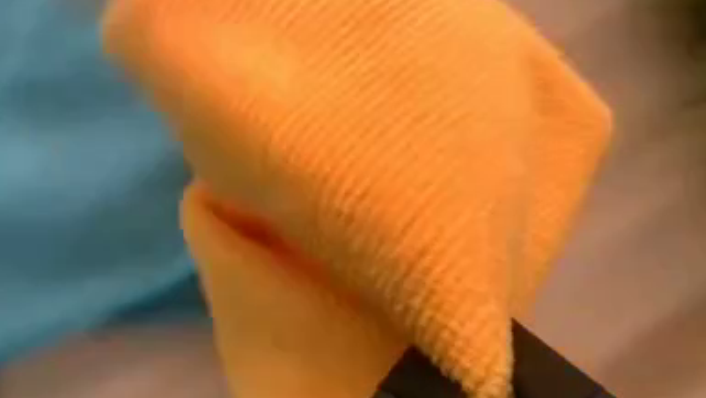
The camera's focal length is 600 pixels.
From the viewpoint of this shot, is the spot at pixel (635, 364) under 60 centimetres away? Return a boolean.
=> true
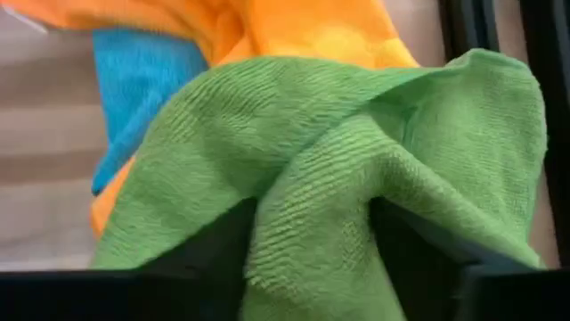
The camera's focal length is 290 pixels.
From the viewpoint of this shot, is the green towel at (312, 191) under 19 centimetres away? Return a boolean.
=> true
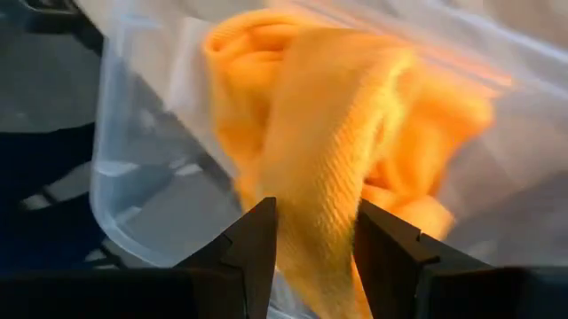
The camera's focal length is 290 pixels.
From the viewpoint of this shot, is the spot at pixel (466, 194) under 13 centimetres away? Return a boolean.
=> false
